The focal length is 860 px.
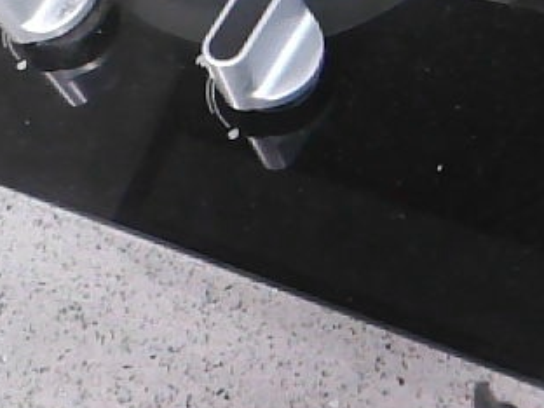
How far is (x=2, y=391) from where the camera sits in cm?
29.5

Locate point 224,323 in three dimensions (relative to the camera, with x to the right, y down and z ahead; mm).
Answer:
(-16, 40, 288)

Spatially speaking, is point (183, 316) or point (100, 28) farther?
point (100, 28)

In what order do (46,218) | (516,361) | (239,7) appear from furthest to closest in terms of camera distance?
(46,218), (239,7), (516,361)

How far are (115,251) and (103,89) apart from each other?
0.222 feet

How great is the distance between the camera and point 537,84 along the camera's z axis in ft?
0.968

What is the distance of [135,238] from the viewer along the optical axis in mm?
309

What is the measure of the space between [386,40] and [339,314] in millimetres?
105

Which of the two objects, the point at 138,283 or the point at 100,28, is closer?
the point at 138,283

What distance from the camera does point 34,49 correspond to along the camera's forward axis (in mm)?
341

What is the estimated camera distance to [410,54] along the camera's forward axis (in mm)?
312

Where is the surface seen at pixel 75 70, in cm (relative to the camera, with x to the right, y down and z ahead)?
(-7.6, -5.2, 34.4)

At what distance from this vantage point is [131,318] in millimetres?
296

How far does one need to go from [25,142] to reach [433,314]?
16.9 centimetres

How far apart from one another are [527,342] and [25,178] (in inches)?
7.51

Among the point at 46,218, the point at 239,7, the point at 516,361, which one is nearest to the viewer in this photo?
the point at 516,361

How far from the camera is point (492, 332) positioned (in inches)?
10.35

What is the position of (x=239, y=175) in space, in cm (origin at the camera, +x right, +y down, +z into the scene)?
(-1.1, -1.0, 30.7)

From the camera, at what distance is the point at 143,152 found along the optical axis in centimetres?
32.1

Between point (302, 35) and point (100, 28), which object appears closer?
point (302, 35)

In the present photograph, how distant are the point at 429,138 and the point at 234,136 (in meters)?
0.071

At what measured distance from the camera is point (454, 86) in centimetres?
30.2

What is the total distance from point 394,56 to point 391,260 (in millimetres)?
79
